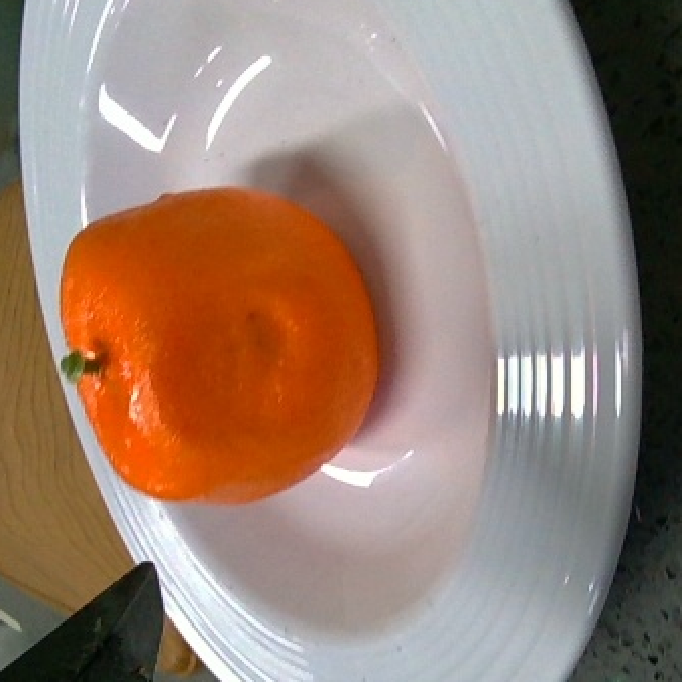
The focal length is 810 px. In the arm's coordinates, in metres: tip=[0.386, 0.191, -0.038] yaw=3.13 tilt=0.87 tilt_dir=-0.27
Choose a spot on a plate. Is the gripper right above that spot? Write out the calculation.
Plate: at (570, 396)
Going straight down, the gripper lands at: (600, 521)
Error right in the picture ≈ -0.007 m
Error up in the picture ≈ 0.018 m
Picture right, in the arm's axes = (cos(yaw), sin(yaw)) = (cos(3.13), sin(3.13)) = (-1.000, 0.012)
Picture up, in the arm's axes = (-sin(yaw), cos(yaw)) = (-0.012, -1.000)
Move = error right · picture right + error up · picture up = -0.007 · (-1.000, 0.012) + 0.018 · (-0.012, -1.000) = (0.007, -0.018) m
New position = tip + move = (0.386, 0.191) + (0.007, -0.018) = (0.393, 0.173) m
Distance to move = √(0.007² + (-0.018)²) = 0.019 m
Lined up (within 0.02 m)? 0.019 < 0.02, so yes
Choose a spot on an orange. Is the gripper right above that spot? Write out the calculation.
Orange: at (222, 342)
Going straight down, the gripper lands at: (600, 521)
Error right in the picture ≈ -0.078 m
Error up in the picture ≈ 0.014 m
Picture right, in the arm's axes = (cos(yaw), sin(yaw)) = (cos(3.13), sin(3.13)) = (-1.000, 0.012)
Picture up, in the arm's axes = (-sin(yaw), cos(yaw)) = (-0.012, -1.000)
Move = error right · picture right + error up · picture up = -0.078 · (-1.000, 0.012) + 0.014 · (-0.012, -1.000) = (0.078, -0.015) m
New position = tip + move = (0.386, 0.191) + (0.078, -0.015) = (0.464, 0.176) m
Distance to move = √(0.078² + (-0.015)²) = 0.079 m
Lined up (within 0.02 m)? 0.079 ≥ 0.02, so no
